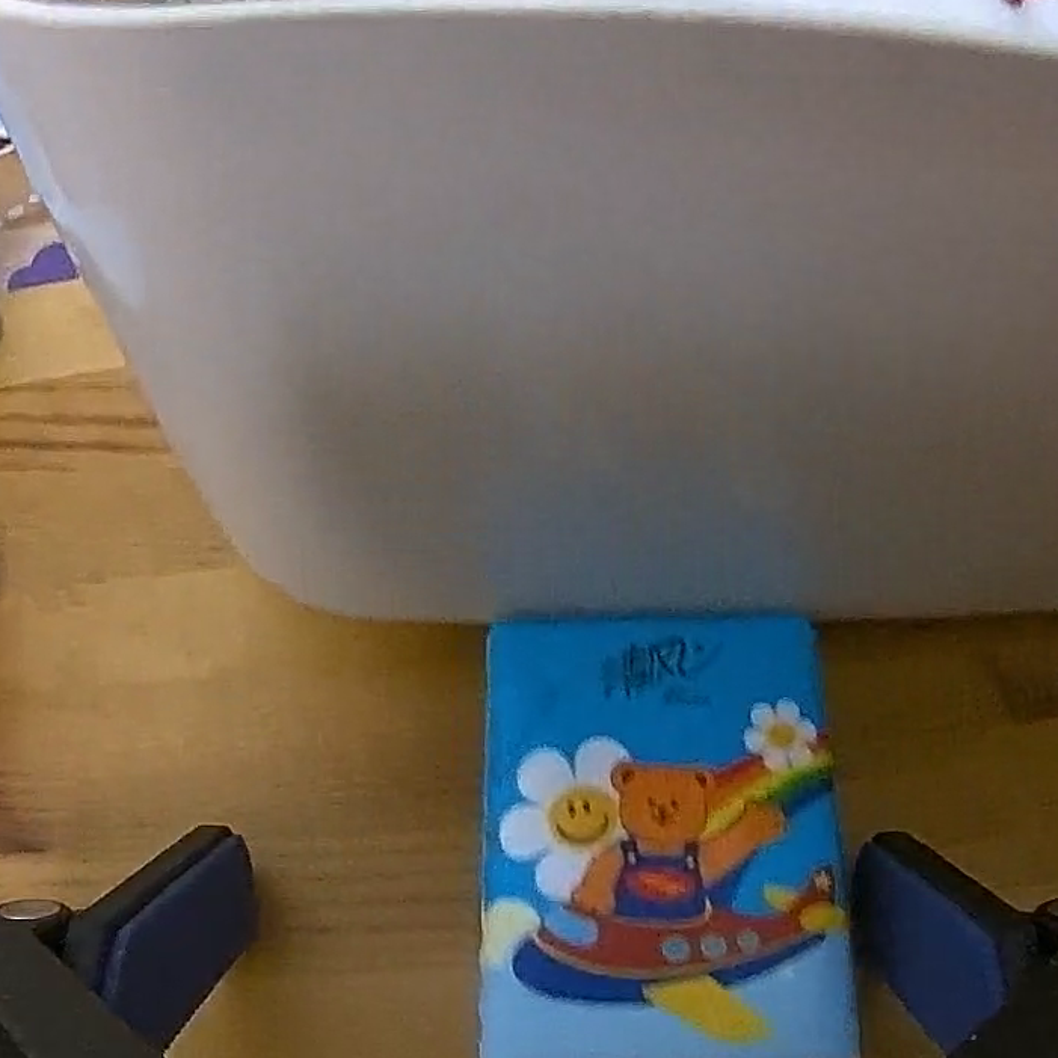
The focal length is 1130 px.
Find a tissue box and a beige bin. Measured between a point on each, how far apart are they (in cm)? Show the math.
Tissue box: pixel (664, 868), depth ≈ 14.3 cm
Beige bin: pixel (480, 302), depth ≈ 10.3 cm
Gap in the image plane ≈ 6.6 cm
Depth gap = 14.3 - 10.3 = 4.0 cm
Distance = sqrt(gap in the image plane^2 + depth gap^2) = sqrt(6.6^2 + 4.0^2) = 7.7 cm
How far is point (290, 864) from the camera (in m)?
0.17
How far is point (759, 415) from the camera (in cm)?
12.0
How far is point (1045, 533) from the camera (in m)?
0.15
